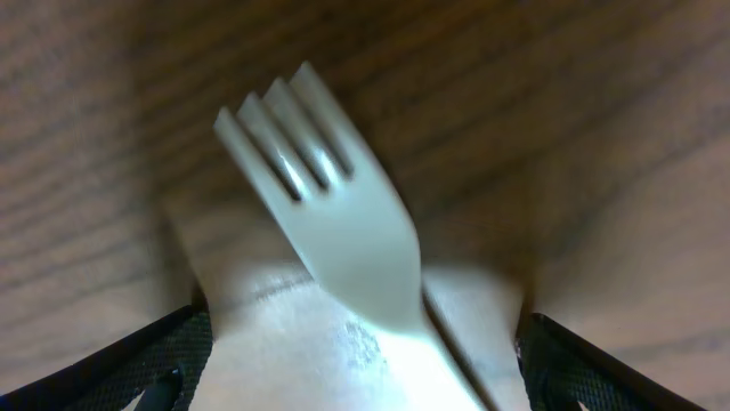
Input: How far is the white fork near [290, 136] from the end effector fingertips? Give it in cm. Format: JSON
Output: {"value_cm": 5}
